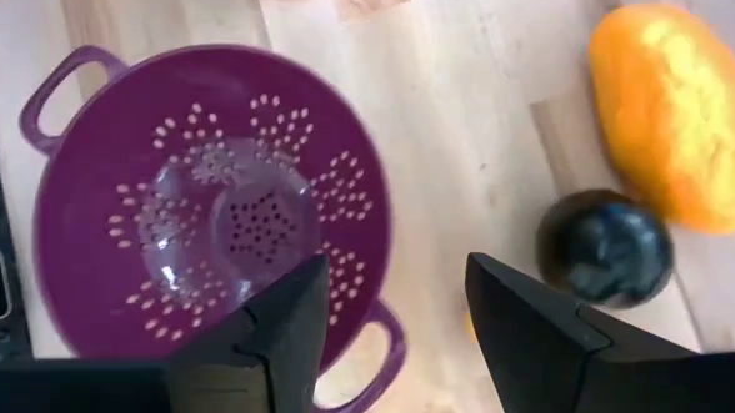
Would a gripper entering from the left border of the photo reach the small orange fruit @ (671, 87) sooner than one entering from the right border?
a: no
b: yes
a
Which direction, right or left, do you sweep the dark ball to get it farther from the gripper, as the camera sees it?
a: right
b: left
a
